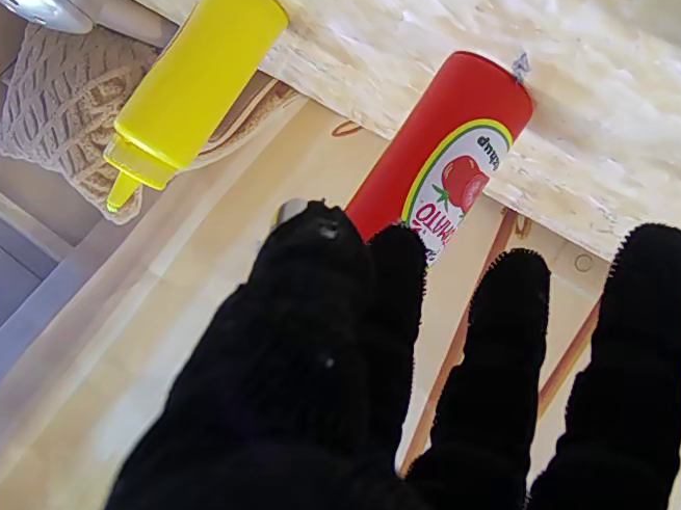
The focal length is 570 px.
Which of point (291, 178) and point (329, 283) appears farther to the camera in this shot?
point (291, 178)

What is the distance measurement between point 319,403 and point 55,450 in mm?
520

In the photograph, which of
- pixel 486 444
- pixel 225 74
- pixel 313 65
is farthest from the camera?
pixel 313 65

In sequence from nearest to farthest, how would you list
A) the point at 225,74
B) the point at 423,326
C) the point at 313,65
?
the point at 225,74 → the point at 313,65 → the point at 423,326

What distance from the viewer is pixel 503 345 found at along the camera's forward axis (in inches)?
5.07

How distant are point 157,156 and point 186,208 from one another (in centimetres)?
20.3

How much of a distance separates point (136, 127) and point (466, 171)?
19.8 cm

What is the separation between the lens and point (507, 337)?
0.424 feet

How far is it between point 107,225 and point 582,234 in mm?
423

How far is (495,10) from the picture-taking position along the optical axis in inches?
7.71

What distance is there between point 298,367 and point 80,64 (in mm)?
666

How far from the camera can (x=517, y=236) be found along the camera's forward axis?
0.46 meters

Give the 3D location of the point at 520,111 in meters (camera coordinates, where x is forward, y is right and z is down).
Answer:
(0.238, 0.078, -0.062)

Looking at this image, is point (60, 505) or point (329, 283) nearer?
point (329, 283)

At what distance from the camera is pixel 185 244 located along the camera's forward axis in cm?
53.2

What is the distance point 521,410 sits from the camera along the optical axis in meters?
0.12

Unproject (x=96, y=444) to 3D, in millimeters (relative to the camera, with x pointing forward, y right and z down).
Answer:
(501, -200, 158)

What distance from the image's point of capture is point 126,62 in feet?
2.10

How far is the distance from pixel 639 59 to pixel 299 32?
0.813ft

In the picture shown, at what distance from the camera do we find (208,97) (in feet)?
1.13

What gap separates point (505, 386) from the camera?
124mm

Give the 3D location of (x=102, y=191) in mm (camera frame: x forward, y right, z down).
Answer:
(576, -222, -60)

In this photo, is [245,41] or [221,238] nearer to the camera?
[245,41]
